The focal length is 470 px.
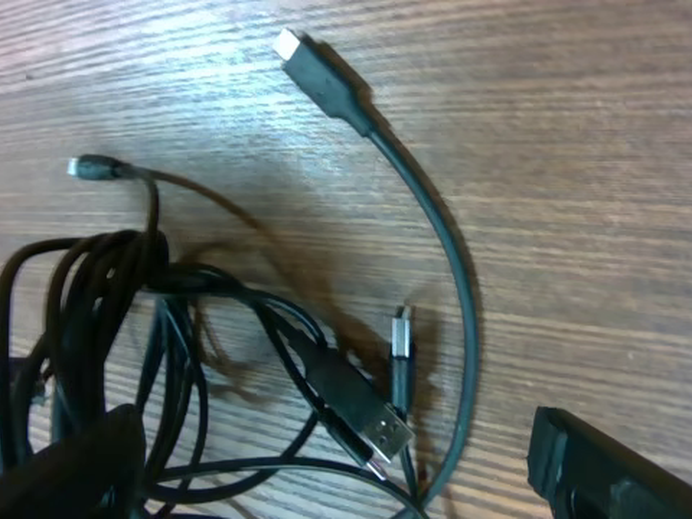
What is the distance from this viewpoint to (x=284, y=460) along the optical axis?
174mm

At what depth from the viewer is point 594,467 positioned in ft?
0.245

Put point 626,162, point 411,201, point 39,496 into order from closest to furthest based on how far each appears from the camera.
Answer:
point 39,496 < point 626,162 < point 411,201

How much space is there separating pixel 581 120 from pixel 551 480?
0.279ft

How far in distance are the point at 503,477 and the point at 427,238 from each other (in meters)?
0.079

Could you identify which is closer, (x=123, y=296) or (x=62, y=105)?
(x=123, y=296)

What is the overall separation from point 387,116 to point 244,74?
52 millimetres

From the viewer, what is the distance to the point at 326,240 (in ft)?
0.508

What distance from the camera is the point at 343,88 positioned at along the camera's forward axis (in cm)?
13.5

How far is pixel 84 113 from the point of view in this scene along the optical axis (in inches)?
7.44

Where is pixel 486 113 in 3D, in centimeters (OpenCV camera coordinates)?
(3.8, -4.0, 12.6)

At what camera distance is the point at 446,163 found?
0.439ft

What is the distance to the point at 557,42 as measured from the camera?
0.380ft

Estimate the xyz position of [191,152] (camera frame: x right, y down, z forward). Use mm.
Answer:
(-57, -39, 170)

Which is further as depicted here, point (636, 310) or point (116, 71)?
point (116, 71)

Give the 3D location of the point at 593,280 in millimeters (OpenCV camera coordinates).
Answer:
(66, 6, 124)

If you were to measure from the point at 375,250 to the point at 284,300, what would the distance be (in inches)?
1.50

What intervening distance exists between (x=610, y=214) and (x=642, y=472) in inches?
2.82

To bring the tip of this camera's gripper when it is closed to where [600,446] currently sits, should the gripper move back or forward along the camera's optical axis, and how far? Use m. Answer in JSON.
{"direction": "back", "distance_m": 0.020}

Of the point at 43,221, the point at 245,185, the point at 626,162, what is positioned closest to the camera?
the point at 626,162

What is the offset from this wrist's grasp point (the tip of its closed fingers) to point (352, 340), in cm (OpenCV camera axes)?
(0.3, -0.7, 6.4)

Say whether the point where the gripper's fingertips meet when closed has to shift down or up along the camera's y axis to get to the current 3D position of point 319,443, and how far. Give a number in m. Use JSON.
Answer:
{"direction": "down", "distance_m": 0.034}

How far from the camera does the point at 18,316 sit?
23.9 cm

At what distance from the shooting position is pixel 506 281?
0.134m

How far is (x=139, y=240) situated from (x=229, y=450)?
0.317 feet

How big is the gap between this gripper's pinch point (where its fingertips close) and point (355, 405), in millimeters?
53
